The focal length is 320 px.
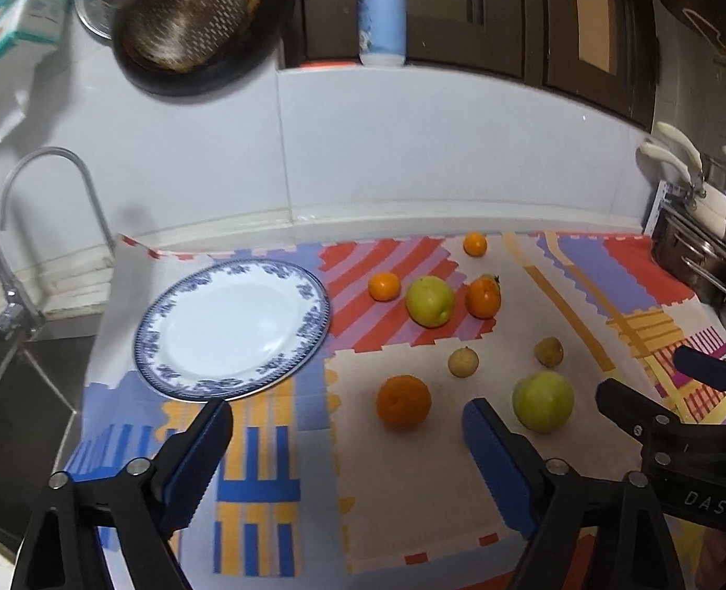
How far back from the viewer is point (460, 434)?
0.727 ft

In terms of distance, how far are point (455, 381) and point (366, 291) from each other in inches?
5.88

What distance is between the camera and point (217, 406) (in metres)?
0.093

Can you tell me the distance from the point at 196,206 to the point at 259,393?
281mm

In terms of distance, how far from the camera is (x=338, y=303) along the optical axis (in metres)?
0.347

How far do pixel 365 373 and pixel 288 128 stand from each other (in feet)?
0.972

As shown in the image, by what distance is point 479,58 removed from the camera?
363 mm

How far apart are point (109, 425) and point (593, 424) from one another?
44.3 cm

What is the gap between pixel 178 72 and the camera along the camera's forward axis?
0.246 metres

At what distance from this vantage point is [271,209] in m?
0.409

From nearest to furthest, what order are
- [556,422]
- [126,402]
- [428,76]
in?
[556,422]
[126,402]
[428,76]

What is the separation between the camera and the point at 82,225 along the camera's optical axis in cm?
34.9

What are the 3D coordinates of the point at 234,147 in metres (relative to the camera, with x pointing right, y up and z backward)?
(-0.157, 0.186, -0.347)

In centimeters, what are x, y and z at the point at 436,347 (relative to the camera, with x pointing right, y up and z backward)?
(7.0, -4.9, -29.6)

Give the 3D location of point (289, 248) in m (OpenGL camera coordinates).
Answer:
(-0.098, 0.063, -0.423)

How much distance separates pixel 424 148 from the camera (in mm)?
386

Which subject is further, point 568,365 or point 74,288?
point 74,288

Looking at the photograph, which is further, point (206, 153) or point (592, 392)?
point (206, 153)

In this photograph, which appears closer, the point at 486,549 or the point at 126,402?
the point at 486,549

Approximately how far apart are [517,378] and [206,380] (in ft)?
0.921

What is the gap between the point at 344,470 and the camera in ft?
0.657

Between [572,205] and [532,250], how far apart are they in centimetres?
13.8

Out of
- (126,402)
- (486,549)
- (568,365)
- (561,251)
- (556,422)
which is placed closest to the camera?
(486,549)
